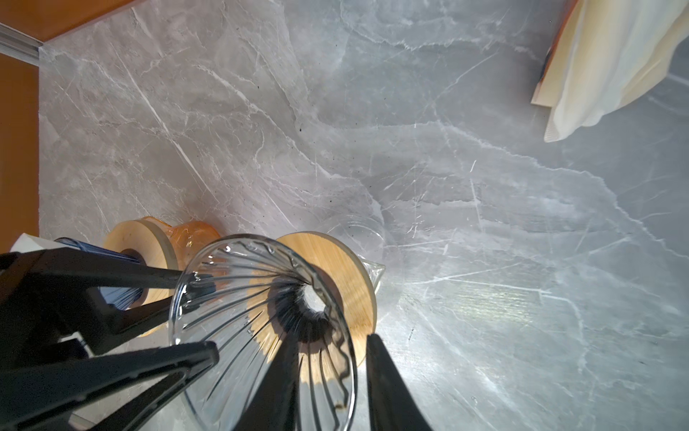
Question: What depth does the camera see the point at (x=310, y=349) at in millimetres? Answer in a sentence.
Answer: In this image, the depth of the point at (x=310, y=349) is roughly 161 mm.

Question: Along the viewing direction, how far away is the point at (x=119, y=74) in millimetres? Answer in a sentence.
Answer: The z-distance from the camera to the point at (x=119, y=74) is 432 mm.

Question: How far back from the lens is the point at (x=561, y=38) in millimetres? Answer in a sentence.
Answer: From the lens, the point at (x=561, y=38) is about 179 mm away.

